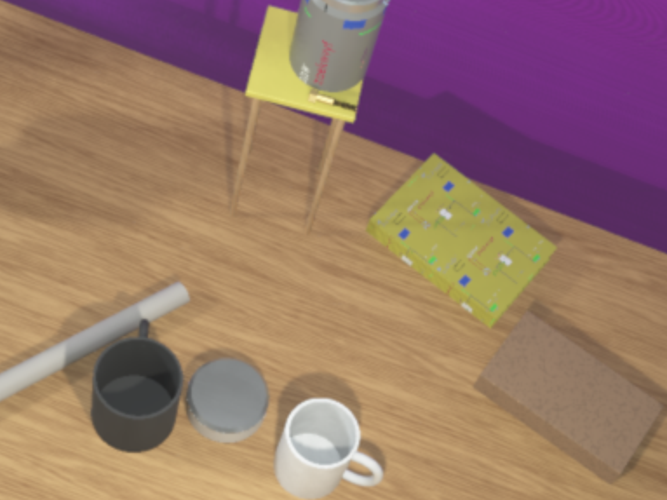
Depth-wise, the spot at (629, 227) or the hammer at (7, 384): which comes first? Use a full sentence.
Looking at the spot at (629, 227) and the hammer at (7, 384), what sits nearer the lens is the hammer at (7, 384).

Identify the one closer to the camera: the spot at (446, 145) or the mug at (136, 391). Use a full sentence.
For the spot at (446, 145) versus the mug at (136, 391), closer to the camera is the mug at (136, 391).

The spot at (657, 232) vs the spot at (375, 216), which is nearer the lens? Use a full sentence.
Comparing the spot at (657, 232) and the spot at (375, 216), the smaller distance from the camera belongs to the spot at (375, 216).

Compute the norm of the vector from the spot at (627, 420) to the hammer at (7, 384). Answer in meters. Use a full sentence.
The distance of the spot at (627, 420) from the hammer at (7, 384) is about 0.65 meters.

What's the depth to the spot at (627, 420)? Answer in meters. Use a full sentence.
In camera coordinates, the spot at (627, 420) has a depth of 1.53 meters.

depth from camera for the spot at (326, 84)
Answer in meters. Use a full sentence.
The distance between the lens and the spot at (326, 84) is 1.39 meters.

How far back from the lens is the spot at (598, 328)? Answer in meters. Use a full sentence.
In this image, the depth of the spot at (598, 328) is roughly 1.62 meters.

